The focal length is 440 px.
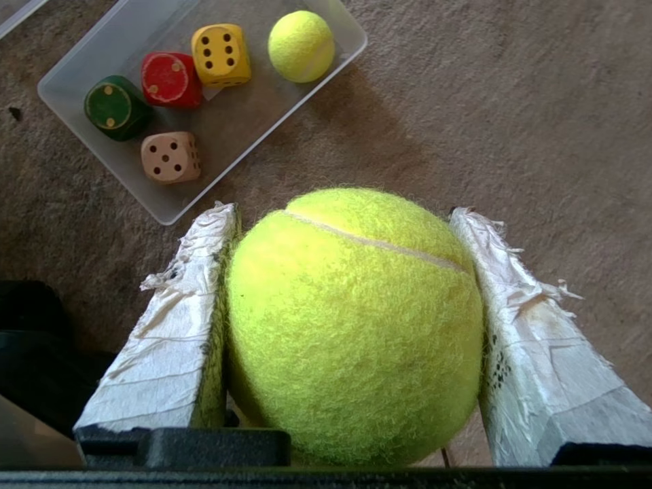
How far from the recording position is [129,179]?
17.70 inches

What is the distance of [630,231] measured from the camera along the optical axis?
523 mm

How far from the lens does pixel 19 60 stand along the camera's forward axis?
0.459 meters

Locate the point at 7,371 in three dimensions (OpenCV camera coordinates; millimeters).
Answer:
(-214, 85, 281)

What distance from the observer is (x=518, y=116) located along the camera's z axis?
48.9cm

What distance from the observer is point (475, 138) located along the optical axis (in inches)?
19.36

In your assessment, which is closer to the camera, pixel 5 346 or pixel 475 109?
pixel 5 346

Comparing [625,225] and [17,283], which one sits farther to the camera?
[625,225]

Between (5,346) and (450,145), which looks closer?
(5,346)

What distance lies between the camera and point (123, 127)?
0.428 m

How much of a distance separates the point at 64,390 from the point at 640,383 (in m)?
0.648

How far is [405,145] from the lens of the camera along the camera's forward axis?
490 millimetres

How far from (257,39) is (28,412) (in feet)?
1.298

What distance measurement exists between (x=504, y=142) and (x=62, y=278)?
53.5 cm

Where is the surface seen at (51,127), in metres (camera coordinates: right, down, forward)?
(-0.307, -0.131, 0.474)

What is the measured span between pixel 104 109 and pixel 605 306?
60.6 cm

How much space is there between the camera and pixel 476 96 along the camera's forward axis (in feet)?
1.587

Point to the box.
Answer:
(76, 75)
